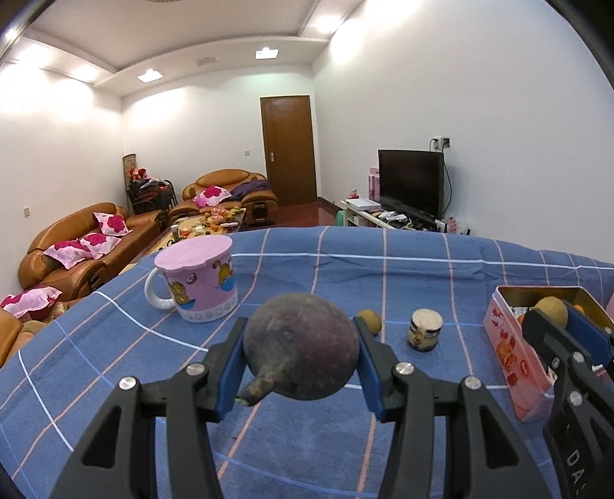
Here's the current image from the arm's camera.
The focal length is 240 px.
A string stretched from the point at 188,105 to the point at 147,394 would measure 469 cm.
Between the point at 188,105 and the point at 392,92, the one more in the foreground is the point at 392,92.
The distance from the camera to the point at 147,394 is 6 cm.
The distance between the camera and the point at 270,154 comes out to 401 cm.
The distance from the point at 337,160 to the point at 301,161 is 102 cm.
